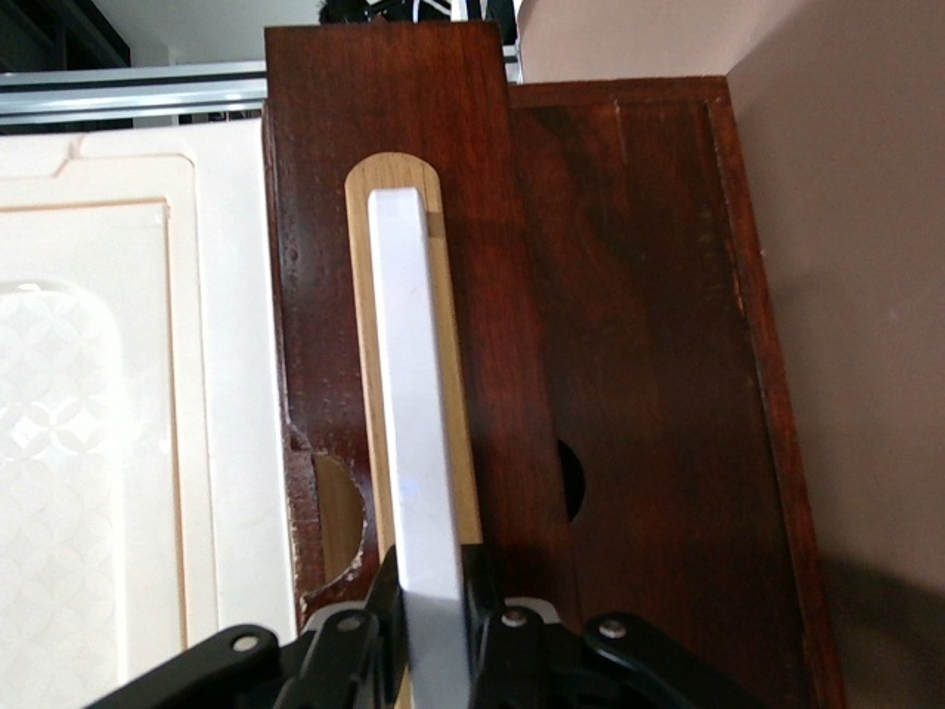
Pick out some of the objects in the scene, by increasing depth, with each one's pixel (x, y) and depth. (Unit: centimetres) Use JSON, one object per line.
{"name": "light wooden stick", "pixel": [380, 170], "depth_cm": 16.5}
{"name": "white panel door", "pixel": [143, 514], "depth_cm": 21.7}
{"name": "dark wooden cabinet", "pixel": [635, 448], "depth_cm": 22.7}

